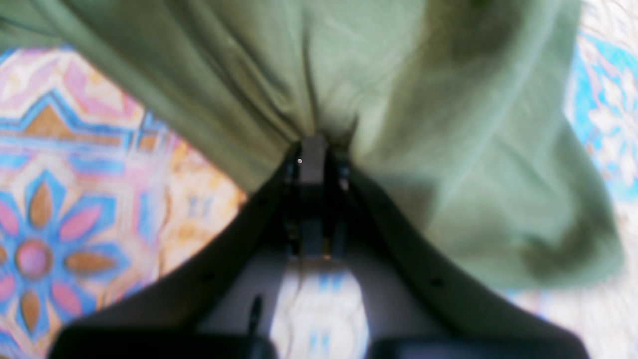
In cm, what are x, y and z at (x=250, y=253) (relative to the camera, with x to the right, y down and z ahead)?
(-1.6, 1.7, 6.5)

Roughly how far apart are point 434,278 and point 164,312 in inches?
2.08

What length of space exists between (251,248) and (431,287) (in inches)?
1.61

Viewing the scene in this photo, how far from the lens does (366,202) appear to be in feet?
0.270

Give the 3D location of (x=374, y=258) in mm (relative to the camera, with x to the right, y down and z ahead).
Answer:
(15, 22, 75)

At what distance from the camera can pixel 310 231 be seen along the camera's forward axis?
9.5cm

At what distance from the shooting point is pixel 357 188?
0.291ft

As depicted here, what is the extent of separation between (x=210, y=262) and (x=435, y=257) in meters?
0.052

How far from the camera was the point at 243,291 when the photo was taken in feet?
0.201

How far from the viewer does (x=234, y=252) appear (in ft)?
0.211

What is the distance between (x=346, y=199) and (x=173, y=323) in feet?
0.189

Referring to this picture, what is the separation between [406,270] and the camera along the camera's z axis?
0.196ft

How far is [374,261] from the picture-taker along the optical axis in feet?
0.246

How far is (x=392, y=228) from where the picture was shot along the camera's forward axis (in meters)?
0.073
